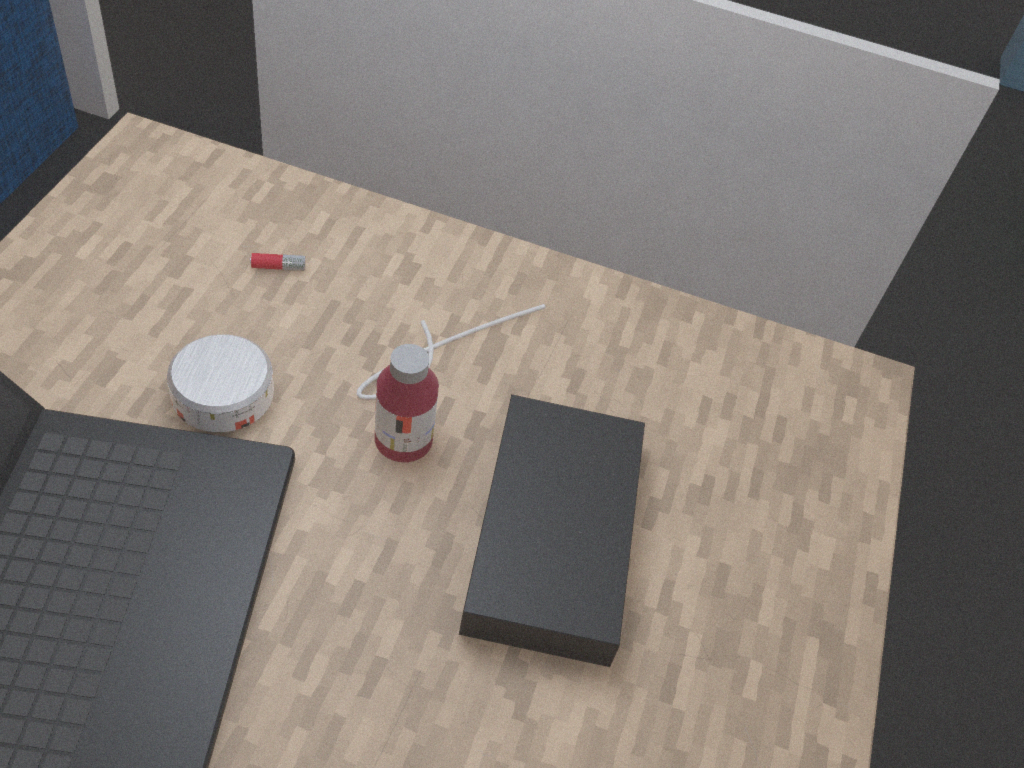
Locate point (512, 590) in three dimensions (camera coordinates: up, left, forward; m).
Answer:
(-0.152, 0.000, 0.793)

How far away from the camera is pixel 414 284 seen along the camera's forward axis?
1.029 metres

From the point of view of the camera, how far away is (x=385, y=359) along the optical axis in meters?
0.966

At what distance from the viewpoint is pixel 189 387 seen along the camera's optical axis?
876mm

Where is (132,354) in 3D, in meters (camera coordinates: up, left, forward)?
(0.026, 0.330, 0.934)

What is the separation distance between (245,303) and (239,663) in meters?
0.353

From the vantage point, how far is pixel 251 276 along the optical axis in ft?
3.313

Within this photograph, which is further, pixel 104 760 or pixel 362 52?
pixel 362 52

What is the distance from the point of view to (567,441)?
88.6 cm

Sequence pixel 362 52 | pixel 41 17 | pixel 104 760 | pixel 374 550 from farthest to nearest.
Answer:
pixel 41 17 > pixel 362 52 > pixel 374 550 > pixel 104 760

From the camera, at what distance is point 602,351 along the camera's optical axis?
3.296ft

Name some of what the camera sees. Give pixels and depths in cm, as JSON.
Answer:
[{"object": "can", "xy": [220, 383], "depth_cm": 88.3}, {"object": "laptop", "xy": [124, 583], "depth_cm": 78.5}]

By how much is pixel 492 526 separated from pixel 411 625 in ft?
0.314

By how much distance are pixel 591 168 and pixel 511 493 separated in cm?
64.6

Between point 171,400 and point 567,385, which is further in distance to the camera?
point 567,385

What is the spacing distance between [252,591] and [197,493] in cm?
9.9

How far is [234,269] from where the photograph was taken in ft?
3.322

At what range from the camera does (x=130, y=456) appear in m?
0.854
